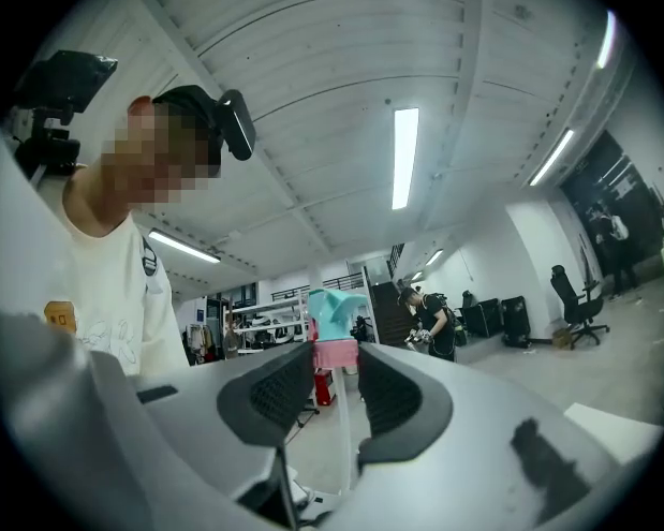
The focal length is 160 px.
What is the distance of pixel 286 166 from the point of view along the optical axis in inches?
66.56

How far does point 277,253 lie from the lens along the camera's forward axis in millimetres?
3532

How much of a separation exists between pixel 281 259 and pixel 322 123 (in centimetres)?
299.6

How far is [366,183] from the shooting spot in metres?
2.108

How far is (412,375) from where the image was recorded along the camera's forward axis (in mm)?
59

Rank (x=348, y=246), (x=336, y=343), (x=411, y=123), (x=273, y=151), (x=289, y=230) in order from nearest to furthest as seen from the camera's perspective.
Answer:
1. (x=336, y=343)
2. (x=411, y=123)
3. (x=273, y=151)
4. (x=289, y=230)
5. (x=348, y=246)

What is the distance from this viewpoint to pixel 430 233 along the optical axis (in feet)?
10.704

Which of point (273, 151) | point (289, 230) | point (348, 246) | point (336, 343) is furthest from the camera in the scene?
point (348, 246)

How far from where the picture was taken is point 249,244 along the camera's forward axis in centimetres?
300.4

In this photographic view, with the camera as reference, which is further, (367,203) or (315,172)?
(367,203)

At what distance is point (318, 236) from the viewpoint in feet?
9.653

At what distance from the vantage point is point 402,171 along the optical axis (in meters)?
1.507

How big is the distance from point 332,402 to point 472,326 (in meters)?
3.434

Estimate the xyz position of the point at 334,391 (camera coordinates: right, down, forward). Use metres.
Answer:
(0.026, 2.242, 2.462)

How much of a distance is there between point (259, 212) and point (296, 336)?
2353 mm

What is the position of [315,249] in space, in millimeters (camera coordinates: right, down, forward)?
(-364, -364, 3634)

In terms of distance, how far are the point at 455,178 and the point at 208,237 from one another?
430.7 cm

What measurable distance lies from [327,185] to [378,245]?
191.5 cm

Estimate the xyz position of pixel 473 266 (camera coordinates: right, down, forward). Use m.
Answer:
(3.451, 0.022, 3.180)

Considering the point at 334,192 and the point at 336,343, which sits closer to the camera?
the point at 336,343

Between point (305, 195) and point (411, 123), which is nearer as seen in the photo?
point (411, 123)

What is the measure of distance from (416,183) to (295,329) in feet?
11.263

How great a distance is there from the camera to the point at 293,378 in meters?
0.081
